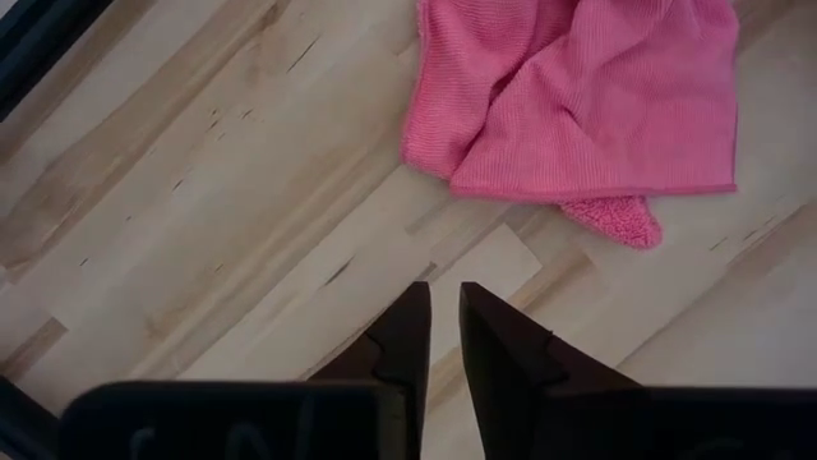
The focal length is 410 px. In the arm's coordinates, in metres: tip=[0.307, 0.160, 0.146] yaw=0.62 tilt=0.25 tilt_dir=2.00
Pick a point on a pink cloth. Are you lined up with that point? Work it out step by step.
Pink cloth: at (576, 104)
Where the gripper would land: (416, 237)
Gap right in the image ≈ 0.087 m
Gap up in the image ≈ 0.078 m
Image right, in the arm's axes = (cos(yaw), sin(yaw)) = (cos(0.62), sin(0.62)) = (0.814, 0.581)
Image up, in the arm's axes = (-sin(yaw), cos(yaw)) = (-0.581, 0.814)
Move = gap right · image right + gap up · image up = 0.087 · (0.814, 0.581) + 0.078 · (-0.581, 0.814) = (0.025, 0.114) m
Target = tip + move = (0.307, 0.160) + (0.025, 0.114) = (0.332, 0.274) m
Distance to move = √(0.025² + 0.114²) = 0.117 m
Lined up (within 0.02 m)? 0.117 ≥ 0.02, so no
